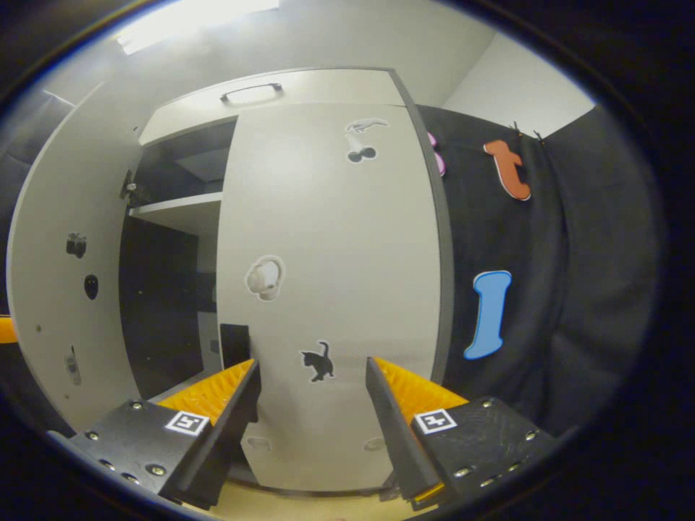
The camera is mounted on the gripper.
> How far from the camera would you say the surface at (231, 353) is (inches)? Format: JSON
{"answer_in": 7.7}
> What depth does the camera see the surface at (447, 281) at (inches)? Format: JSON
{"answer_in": 9.8}
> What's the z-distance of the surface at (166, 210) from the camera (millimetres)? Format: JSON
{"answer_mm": 297}
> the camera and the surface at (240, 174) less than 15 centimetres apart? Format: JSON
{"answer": false}
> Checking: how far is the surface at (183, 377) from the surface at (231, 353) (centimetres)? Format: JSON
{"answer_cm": 42.4}
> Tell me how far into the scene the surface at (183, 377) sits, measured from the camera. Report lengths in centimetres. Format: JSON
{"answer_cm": 40.6}
